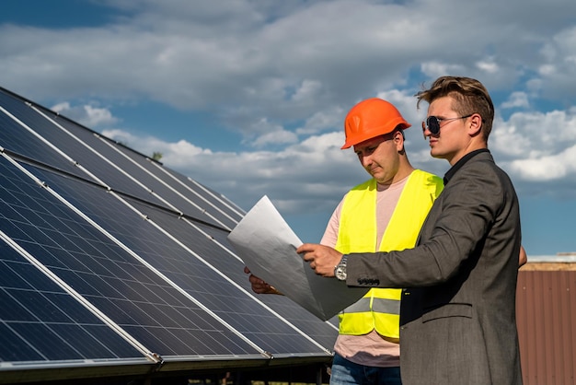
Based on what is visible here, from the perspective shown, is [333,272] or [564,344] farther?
[564,344]

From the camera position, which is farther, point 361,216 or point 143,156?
point 143,156

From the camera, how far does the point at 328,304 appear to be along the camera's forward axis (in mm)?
3887

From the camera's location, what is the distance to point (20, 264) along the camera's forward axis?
5.11m

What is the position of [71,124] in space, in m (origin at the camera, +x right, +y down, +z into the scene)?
(-3.56, -1.11, 12.27)

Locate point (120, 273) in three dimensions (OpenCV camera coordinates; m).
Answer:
(-1.42, 0.68, 6.32)

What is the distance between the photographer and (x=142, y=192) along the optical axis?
10.8 m

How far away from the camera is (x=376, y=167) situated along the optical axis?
459cm

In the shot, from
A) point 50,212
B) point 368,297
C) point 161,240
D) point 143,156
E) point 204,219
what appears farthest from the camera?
point 143,156

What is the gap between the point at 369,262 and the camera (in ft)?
10.8

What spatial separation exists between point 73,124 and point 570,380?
11.4 meters

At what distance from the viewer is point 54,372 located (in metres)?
4.06

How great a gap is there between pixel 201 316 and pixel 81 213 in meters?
1.62

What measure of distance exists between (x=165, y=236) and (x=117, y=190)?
1.30 meters

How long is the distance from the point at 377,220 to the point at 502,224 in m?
1.29

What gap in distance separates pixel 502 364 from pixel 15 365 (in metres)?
2.38

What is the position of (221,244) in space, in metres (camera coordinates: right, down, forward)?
(-0.95, 0.74, 10.59)

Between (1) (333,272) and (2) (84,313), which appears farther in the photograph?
(2) (84,313)

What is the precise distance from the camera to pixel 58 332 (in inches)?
180

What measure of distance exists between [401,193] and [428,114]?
0.90 meters

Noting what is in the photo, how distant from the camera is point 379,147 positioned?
4586 millimetres

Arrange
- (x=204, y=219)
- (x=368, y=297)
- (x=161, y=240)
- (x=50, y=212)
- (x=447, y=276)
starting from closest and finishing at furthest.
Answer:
(x=447, y=276) → (x=368, y=297) → (x=50, y=212) → (x=161, y=240) → (x=204, y=219)

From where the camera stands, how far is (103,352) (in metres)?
4.69
